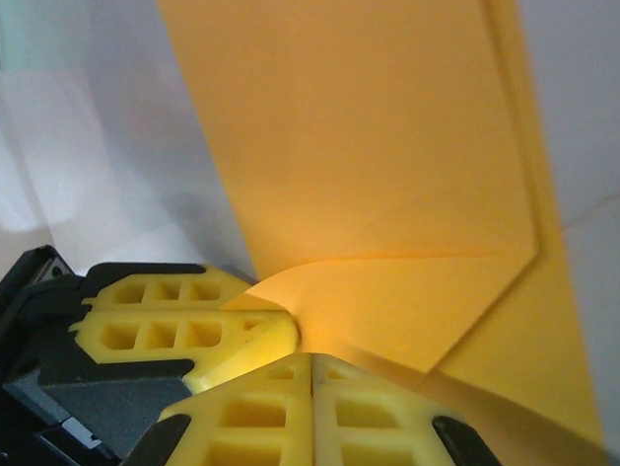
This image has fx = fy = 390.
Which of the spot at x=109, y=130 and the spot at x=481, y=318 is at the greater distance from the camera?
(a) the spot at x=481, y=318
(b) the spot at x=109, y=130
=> (b) the spot at x=109, y=130
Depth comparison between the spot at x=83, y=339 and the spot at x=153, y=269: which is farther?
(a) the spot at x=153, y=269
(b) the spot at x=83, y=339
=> (a) the spot at x=153, y=269
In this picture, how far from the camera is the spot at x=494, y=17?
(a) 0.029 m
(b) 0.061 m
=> (b) 0.061 m
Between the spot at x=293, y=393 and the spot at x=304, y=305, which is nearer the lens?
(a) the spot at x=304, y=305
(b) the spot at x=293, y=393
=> (b) the spot at x=293, y=393
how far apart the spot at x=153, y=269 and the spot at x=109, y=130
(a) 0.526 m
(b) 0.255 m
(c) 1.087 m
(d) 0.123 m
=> (d) 0.123 m
